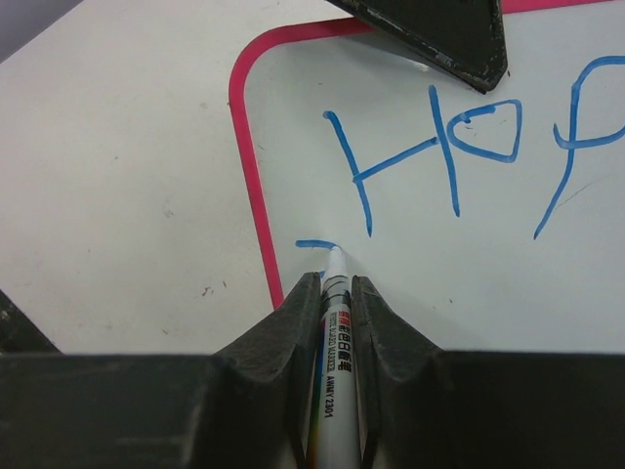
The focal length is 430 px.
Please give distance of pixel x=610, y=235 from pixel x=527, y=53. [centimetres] Roughly 9.9 centimetres.
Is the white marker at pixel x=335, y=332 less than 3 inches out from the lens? No.
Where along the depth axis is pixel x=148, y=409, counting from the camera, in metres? Roughly 0.032 metres.
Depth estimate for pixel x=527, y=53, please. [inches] Roughly 6.5 inches.
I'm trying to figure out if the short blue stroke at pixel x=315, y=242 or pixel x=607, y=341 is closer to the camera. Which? The short blue stroke at pixel x=315, y=242.
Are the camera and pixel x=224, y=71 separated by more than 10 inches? Yes.
